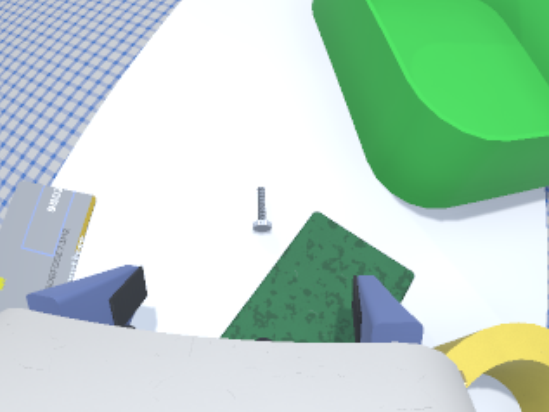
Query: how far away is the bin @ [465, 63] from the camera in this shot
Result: 29.0 cm
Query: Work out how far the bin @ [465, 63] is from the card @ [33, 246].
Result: 32.3 cm
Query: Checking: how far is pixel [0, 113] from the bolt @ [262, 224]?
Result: 19.4 cm
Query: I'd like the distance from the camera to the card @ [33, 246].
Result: 20.1 cm
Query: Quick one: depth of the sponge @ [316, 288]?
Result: 17.8 cm
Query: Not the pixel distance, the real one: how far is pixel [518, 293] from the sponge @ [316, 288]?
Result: 12.9 cm
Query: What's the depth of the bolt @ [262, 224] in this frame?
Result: 21.0 cm
